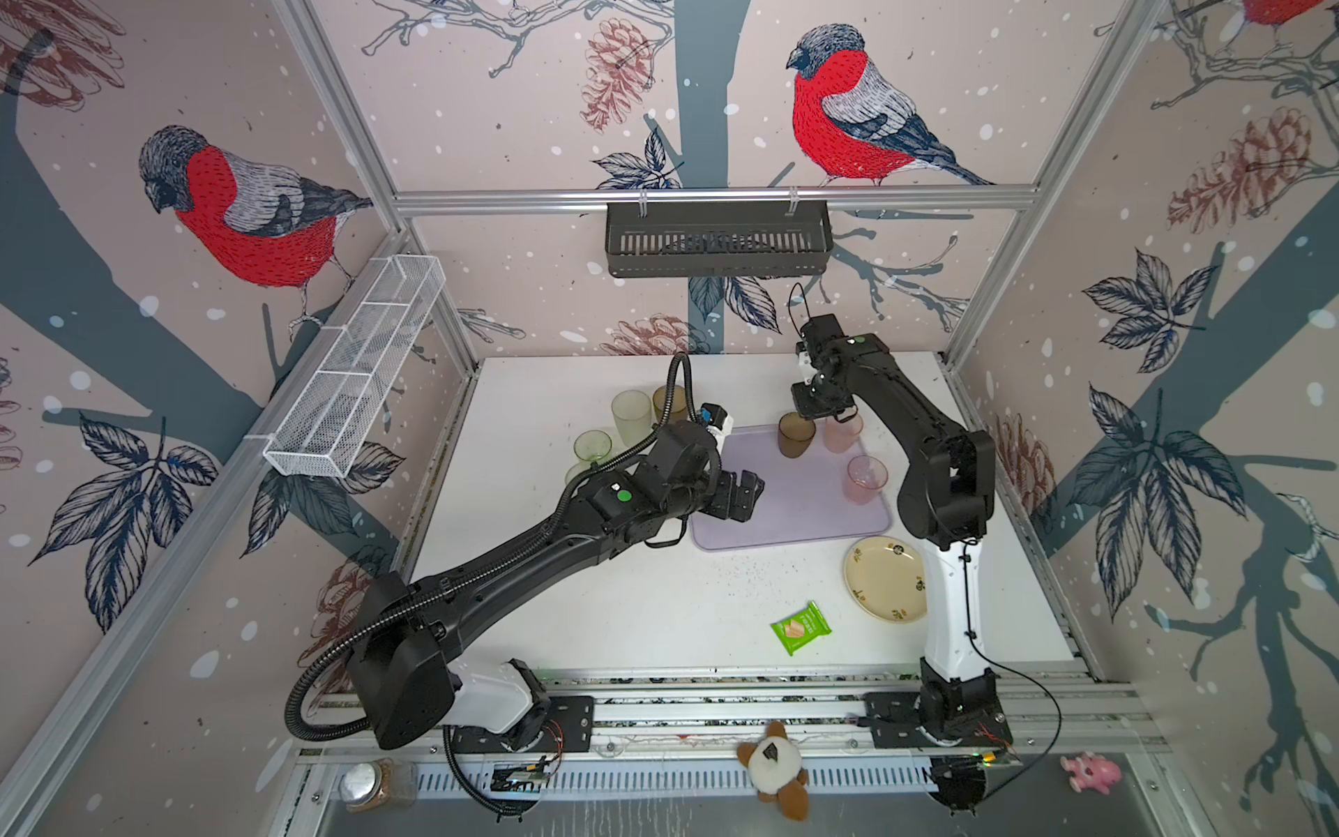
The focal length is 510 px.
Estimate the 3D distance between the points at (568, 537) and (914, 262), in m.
0.940
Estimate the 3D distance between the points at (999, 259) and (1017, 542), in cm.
56.4
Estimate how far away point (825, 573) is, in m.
0.894
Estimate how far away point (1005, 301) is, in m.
1.101
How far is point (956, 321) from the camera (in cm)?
119.1
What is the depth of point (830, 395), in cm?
83.7
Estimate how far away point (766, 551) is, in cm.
91.8
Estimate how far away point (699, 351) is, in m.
1.254
